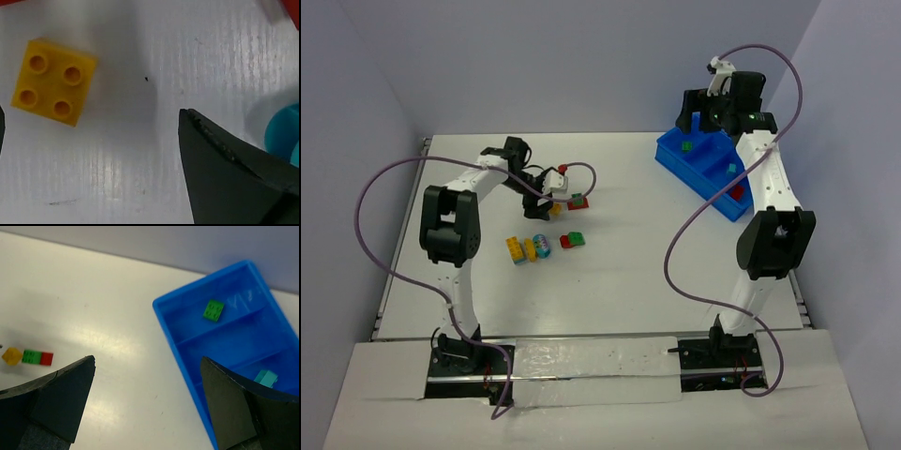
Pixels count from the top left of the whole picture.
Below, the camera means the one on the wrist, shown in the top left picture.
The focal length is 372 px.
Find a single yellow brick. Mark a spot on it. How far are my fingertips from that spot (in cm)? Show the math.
Where the fingertips would meet: pixel (89, 116), depth ≈ 14.9 cm
Single yellow brick: pixel (53, 81), depth ≈ 16.5 cm
Ahead = object depth - fingertip depth = 16.5 - 14.9 = 1.6 cm
Right of the fingertips ≈ -1.7 cm
Down from the fingertips ≈ -1.3 cm
Distance = √(ahead² + right² + down²) = √(1.6² + (-1.7)² + (-1.3)²) = 2.7 cm
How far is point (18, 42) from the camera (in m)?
0.182
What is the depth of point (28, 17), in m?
0.179
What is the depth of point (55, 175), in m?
0.192
